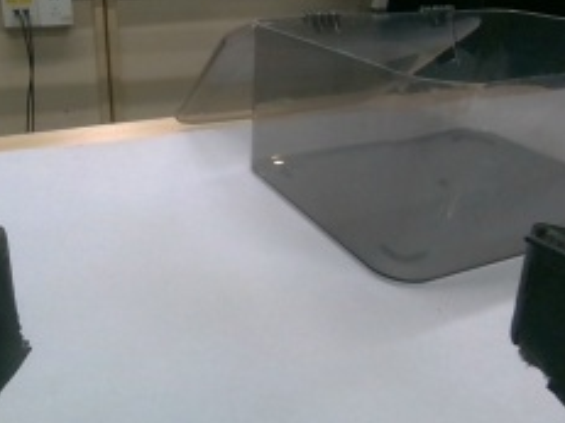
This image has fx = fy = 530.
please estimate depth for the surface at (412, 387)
0.206 m
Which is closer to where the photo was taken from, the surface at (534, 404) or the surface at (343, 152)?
the surface at (534, 404)
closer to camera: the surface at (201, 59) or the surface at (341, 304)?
the surface at (341, 304)
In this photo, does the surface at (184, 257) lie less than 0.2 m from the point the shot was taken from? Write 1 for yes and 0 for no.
0
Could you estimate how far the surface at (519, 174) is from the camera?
0.262 m
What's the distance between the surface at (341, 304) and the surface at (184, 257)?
0.080 m
